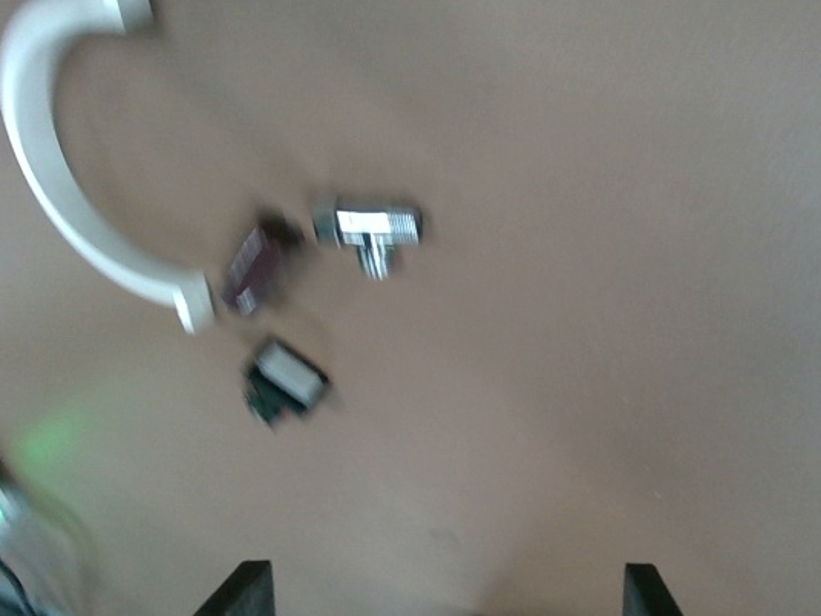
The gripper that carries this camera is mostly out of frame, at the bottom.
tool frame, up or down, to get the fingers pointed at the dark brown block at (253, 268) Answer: Up.
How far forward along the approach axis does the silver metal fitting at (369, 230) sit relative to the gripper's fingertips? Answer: 164 mm.
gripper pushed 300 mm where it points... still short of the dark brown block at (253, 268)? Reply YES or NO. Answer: NO.
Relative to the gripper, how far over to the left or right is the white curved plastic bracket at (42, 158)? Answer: Left 247 mm.
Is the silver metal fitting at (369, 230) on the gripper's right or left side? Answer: Left.
